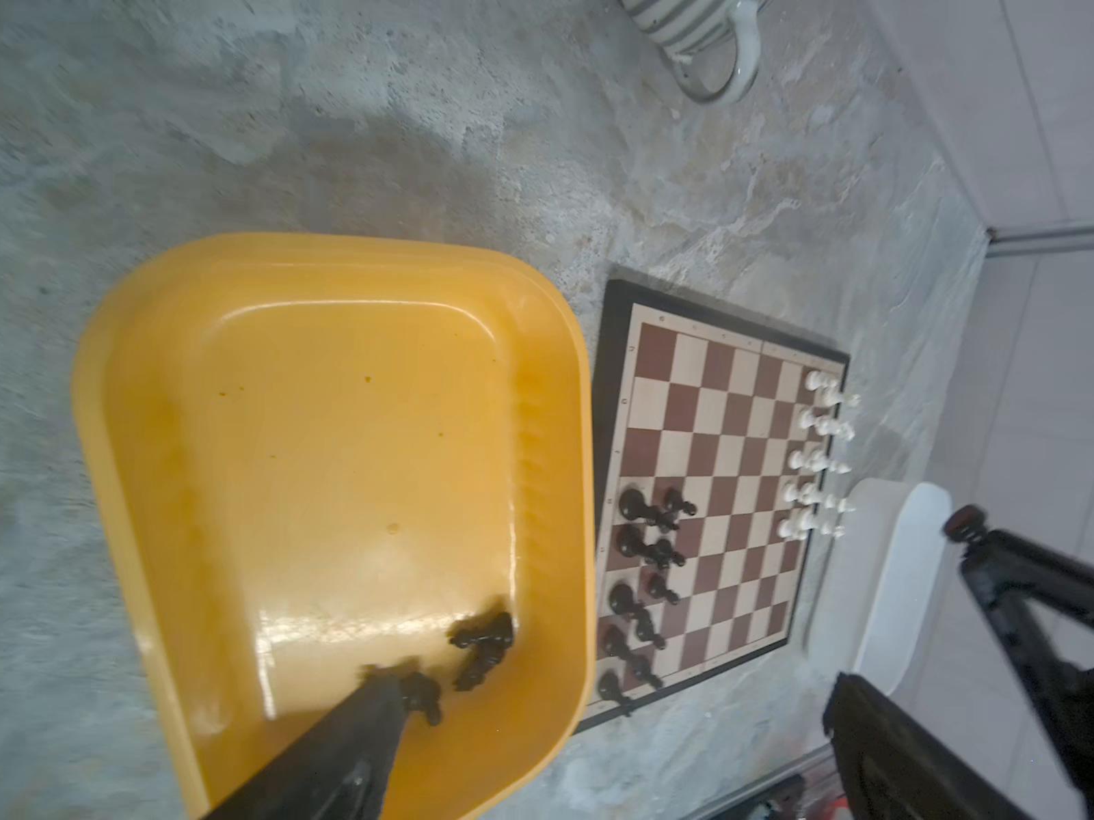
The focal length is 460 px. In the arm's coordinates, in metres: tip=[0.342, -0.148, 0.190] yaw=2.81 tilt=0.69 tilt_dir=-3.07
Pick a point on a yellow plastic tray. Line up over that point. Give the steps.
Yellow plastic tray: pixel (334, 422)
Spot straight below the gripper: (394, 481)
Offset right in the image ≈ -0.022 m
Offset up in the image ≈ 0.031 m
Image right, in the arm's axes = (cos(yaw), sin(yaw)) = (cos(2.81), sin(2.81)) = (-0.946, 0.326)
Image up, in the arm's axes = (-sin(yaw), cos(yaw)) = (-0.326, -0.946)
Move = offset right × image right + offset up × image up = -0.022 × (-0.946, 0.326) + 0.031 × (-0.326, -0.946) = (0.011, -0.036) m
Goal = tip + move = (0.342, -0.148) + (0.011, -0.036) = (0.353, -0.184) m
Distance to move = √(0.011² + (-0.036)²) = 0.038 m
Lined up already (within 0.02 m)? 0.038 ≥ 0.02, so no
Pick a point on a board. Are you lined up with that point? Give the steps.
Board: pixel (703, 397)
Spot straight below the gripper: (394, 481)
Offset right in the image ≈ 0.209 m
Offset up in the image ≈ 0.025 m
Image right, in the arm's axes = (cos(yaw), sin(yaw)) = (cos(2.81), sin(2.81)) = (-0.946, 0.326)
Image up, in the arm's axes = (-sin(yaw), cos(yaw)) = (-0.326, -0.946)
Move = offset right × image right + offset up × image up = 0.209 × (-0.946, 0.326) + 0.025 × (-0.326, -0.946) = (-0.206, 0.044) m
Goal = tip + move = (0.342, -0.148) + (-0.206, 0.044) = (0.136, -0.104) m
Distance to move = √((-0.206)² + 0.044²) = 0.211 m
Lined up (within 0.02 m)? 0.211 ≥ 0.02, so no
